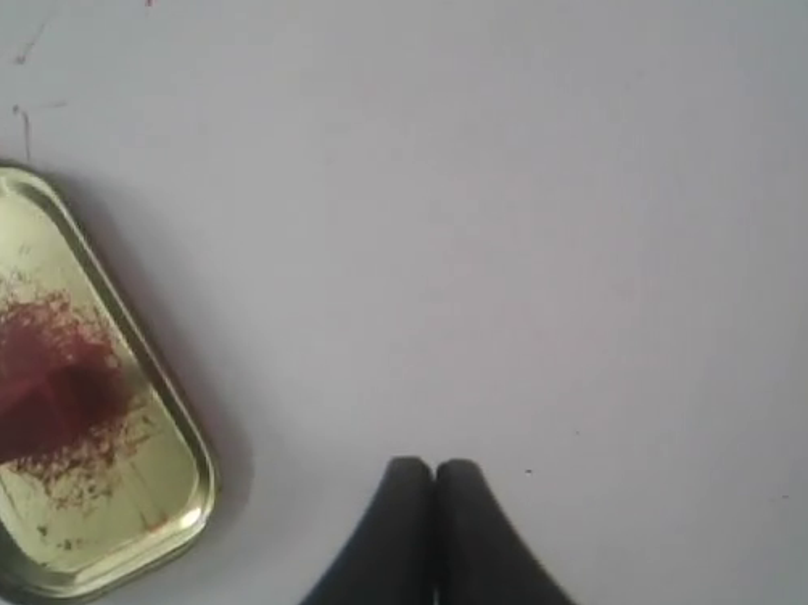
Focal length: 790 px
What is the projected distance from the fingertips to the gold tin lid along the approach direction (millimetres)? 117
